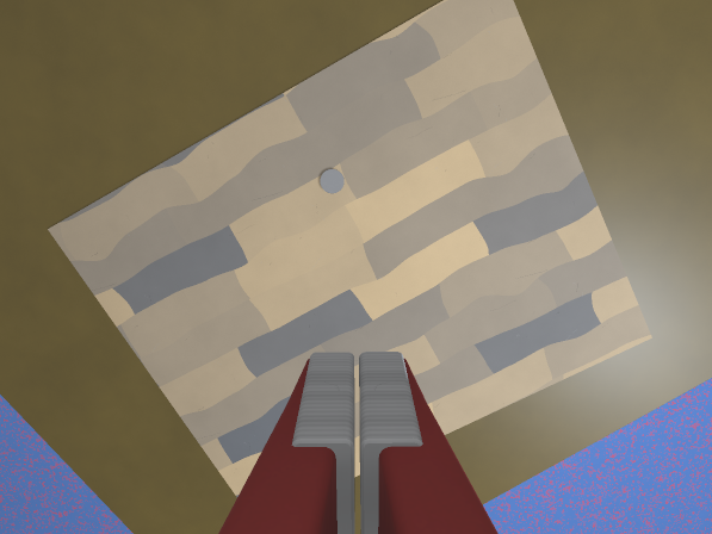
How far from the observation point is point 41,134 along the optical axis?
357 mm

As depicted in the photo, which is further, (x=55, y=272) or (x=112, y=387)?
(x=112, y=387)

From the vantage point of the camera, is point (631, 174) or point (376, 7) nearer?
point (376, 7)

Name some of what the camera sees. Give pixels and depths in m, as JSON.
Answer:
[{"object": "coin", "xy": [332, 181], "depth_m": 0.366}]

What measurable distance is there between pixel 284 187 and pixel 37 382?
0.892 ft

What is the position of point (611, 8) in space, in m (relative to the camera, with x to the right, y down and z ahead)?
(0.182, -0.184, 0.341)

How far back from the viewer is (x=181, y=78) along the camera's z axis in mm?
349

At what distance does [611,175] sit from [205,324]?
0.343 metres

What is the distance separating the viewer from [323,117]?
35.6 cm

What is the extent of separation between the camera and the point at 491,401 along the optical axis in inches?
16.40

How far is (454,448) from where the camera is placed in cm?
42.9

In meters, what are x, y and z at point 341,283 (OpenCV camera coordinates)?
(-0.012, 0.013, 0.388)

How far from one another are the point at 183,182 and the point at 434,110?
0.199m

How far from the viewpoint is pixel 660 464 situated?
4.574ft

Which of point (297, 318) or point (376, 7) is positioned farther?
point (297, 318)

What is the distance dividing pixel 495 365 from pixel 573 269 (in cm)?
10.1

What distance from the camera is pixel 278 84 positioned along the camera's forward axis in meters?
0.351

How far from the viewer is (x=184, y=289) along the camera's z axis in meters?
0.388
